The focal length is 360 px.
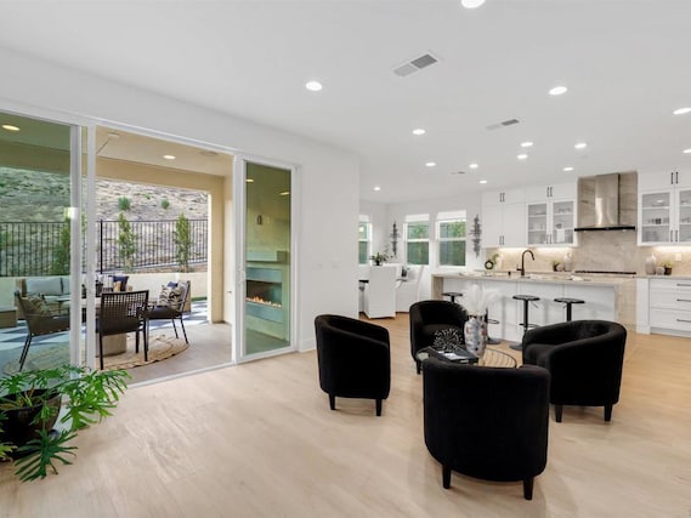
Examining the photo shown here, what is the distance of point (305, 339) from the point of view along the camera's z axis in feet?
15.5

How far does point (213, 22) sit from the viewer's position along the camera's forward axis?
238 centimetres

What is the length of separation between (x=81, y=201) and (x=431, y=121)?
11.5ft

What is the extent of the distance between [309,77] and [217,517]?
10.2 ft

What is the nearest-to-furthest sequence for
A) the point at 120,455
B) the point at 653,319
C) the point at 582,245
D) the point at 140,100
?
the point at 120,455, the point at 140,100, the point at 653,319, the point at 582,245

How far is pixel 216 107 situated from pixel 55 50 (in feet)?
4.25

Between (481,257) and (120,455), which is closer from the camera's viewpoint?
(120,455)

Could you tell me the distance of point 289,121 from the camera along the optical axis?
13.5 feet

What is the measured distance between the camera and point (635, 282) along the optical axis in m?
5.80

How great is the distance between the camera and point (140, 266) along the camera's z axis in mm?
9903

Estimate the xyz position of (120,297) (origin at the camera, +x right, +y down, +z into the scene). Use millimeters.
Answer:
(-2514, 436, 4135)

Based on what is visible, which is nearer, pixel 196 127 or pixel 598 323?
pixel 598 323

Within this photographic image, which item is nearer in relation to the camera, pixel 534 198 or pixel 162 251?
pixel 534 198

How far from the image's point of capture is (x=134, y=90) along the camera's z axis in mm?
3368

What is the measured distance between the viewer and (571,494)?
188 centimetres

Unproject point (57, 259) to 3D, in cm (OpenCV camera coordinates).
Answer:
(-238, 0, 308)

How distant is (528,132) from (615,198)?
3.19m

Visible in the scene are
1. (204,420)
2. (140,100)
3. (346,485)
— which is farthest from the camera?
(140,100)

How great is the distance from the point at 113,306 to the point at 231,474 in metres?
2.82

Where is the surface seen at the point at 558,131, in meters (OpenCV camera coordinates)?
(2.55, -1.53, 4.18)

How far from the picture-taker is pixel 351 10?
2.20 m

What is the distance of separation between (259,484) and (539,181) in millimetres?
6997

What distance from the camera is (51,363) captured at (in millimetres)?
3104
